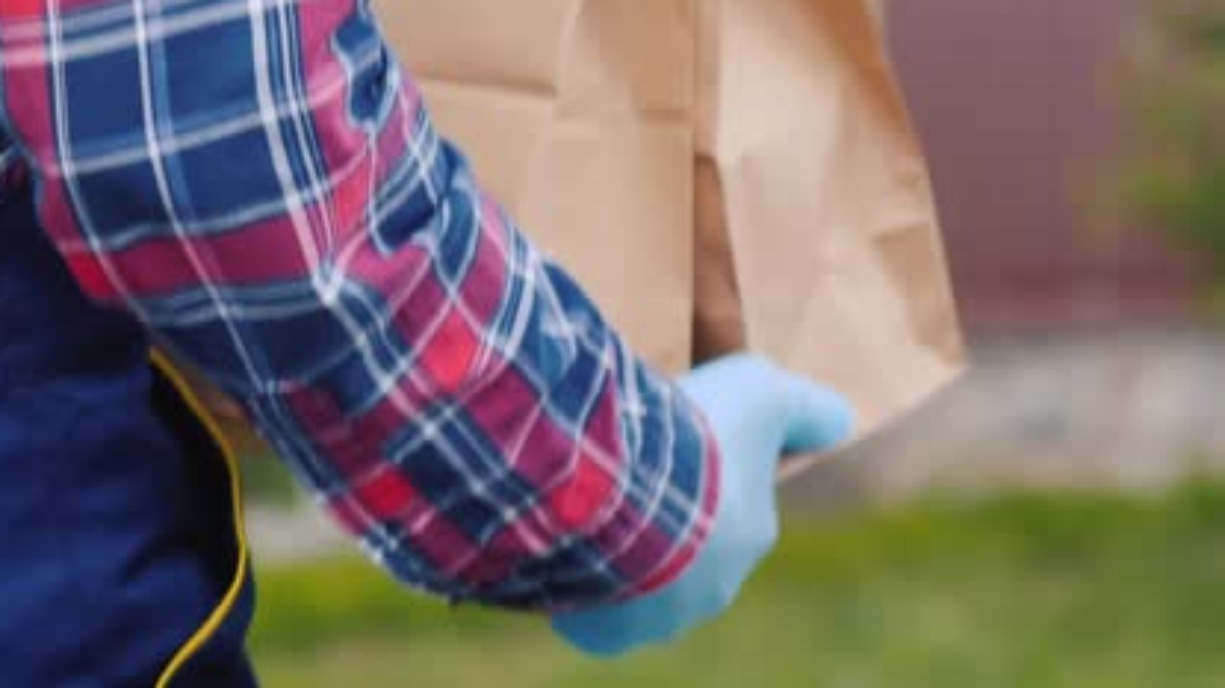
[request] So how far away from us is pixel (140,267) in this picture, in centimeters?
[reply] 129.8 centimeters
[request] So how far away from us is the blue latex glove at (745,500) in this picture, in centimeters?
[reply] 145.0 centimeters
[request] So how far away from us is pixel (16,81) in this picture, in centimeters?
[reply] 129.2 centimeters
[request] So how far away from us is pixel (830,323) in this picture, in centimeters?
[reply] 160.1 centimeters
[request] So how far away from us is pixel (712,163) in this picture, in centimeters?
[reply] 152.0 centimeters
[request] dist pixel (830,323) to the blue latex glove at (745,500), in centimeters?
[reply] 16.3 centimeters
